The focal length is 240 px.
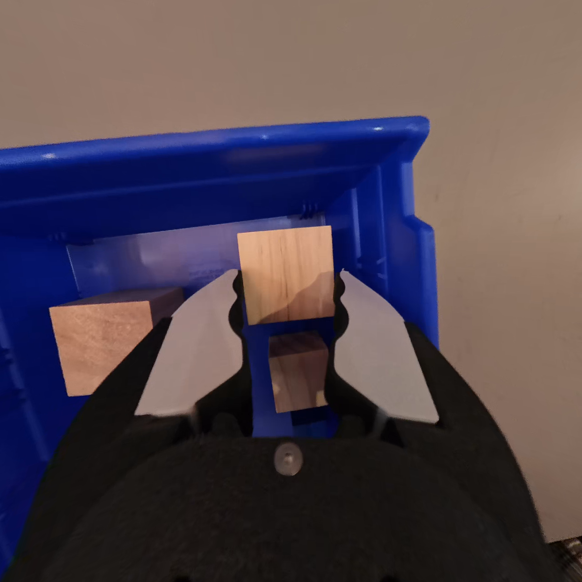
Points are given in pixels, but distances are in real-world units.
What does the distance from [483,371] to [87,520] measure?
267mm

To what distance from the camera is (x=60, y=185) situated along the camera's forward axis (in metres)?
0.088

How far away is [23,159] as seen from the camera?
0.238ft

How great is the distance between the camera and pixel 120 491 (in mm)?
44

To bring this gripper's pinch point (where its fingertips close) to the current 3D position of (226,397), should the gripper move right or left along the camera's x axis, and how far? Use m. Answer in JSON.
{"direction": "left", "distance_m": 0.017}

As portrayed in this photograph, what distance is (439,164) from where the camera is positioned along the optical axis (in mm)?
182

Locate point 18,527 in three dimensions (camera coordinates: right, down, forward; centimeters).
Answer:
(-14.0, 12.2, 12.6)

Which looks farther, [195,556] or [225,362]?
[225,362]

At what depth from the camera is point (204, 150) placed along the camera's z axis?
0.078 meters

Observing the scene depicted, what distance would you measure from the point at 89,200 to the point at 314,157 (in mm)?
96

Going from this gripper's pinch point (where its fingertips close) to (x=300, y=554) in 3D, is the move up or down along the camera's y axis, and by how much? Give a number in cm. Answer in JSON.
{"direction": "down", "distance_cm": 5.1}

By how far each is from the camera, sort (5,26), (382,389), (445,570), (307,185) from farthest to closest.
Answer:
1. (5,26)
2. (307,185)
3. (382,389)
4. (445,570)

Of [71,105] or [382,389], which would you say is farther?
[71,105]

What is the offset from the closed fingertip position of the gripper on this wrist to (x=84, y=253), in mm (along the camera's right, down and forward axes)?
(-144, -17, 27)

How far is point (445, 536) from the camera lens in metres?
0.040

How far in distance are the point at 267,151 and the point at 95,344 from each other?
0.133 meters

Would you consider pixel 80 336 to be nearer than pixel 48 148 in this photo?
No

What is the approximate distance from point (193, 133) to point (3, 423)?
0.565 feet

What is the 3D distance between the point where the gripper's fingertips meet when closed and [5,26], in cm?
23.1

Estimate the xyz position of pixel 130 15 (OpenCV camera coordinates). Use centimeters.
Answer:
(-10.0, -17.2, 15.3)

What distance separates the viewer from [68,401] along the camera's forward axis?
15.8 cm

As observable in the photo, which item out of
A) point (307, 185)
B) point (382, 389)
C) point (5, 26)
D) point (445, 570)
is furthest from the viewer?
point (5, 26)

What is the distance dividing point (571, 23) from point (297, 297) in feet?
0.900

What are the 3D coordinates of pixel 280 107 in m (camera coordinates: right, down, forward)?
(-0.007, -0.126, 0.168)

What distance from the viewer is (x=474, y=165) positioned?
18.3 cm

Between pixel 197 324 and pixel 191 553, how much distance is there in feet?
0.198

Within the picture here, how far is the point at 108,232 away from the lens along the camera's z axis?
0.158 meters
